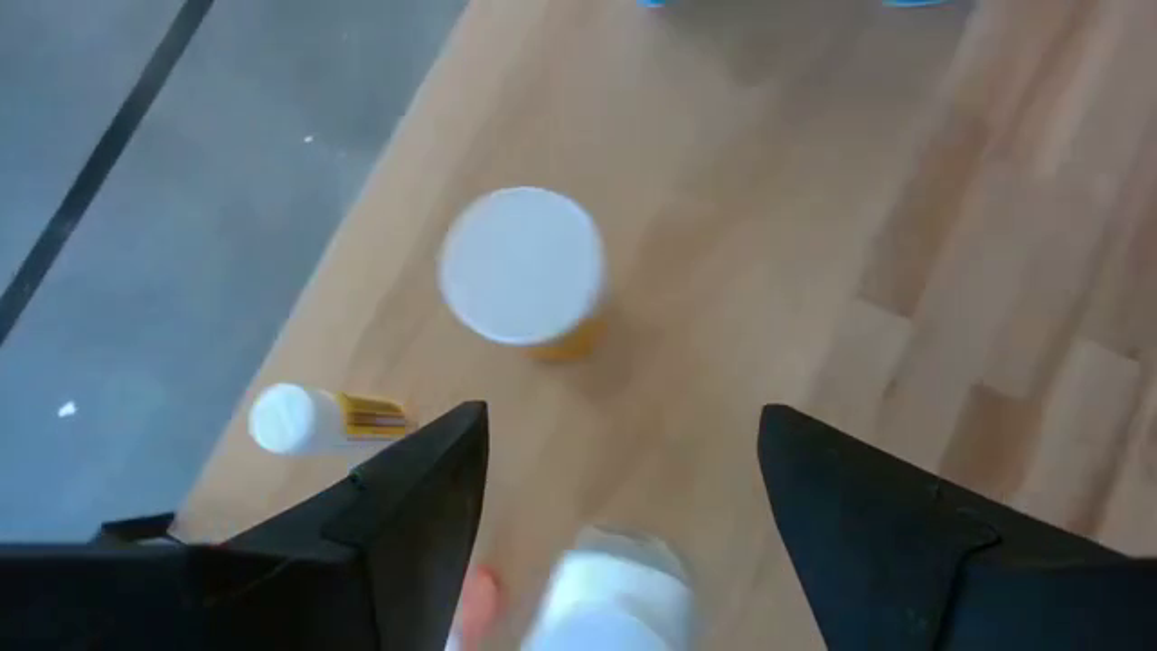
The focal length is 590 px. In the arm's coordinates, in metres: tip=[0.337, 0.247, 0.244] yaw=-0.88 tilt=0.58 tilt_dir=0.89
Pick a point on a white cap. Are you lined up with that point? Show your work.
White cap: at (519, 273)
Going straight down, the gripper lands at: (654, 451)
Gap right in the image ≈ -0.033 m
Gap up in the image ≈ 0.045 m
Image right, in the arm's axes = (cos(yaw), sin(yaw)) = (cos(-0.88), sin(-0.88)) = (0.637, -0.771)
Image up, in the arm's axes = (-sin(yaw), cos(yaw)) = (0.771, 0.637)
Move = gap right * image right + gap up * image up = -0.033 * (0.637, -0.771) + 0.045 * (0.771, 0.637) = (0.014, 0.054) m
Target = tip + move = (0.337, 0.247) + (0.014, 0.054) = (0.351, 0.301) m
Distance to move = sqrt(0.014^2 + 0.054^2) = 0.056 m
Lined up (within 0.02 m)? 0.056 >= 0.02, so no
